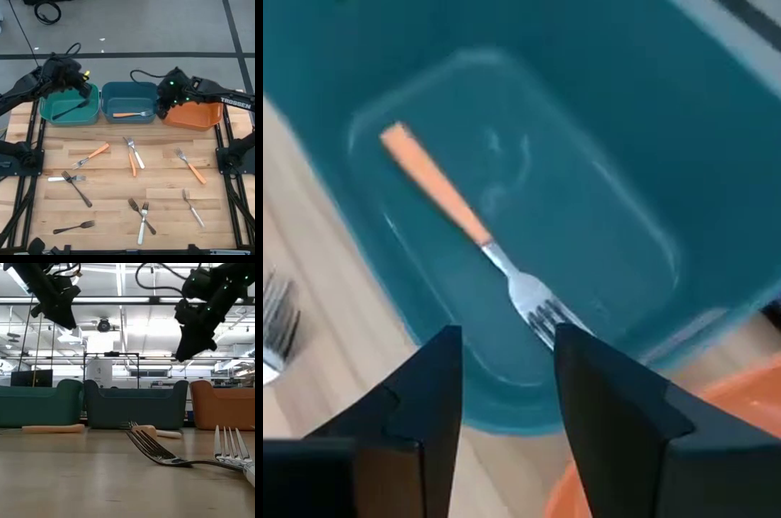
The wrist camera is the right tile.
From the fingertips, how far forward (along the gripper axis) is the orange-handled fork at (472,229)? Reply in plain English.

For the fingertips to be even with the orange-handled fork at (472,229), the arm must advance 0.195 meters.

